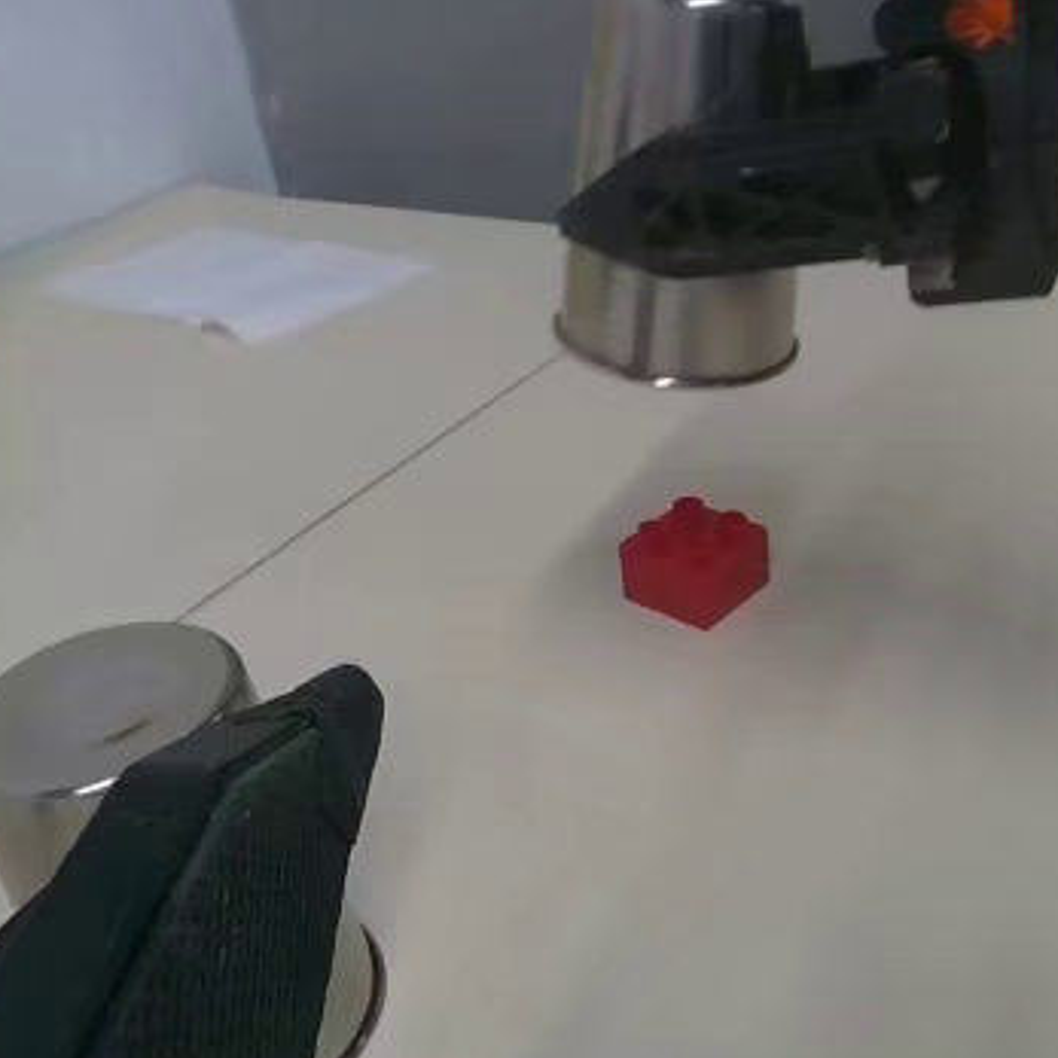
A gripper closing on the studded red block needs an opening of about 4.2 centimeters.
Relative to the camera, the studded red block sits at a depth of 33.6 centimeters.
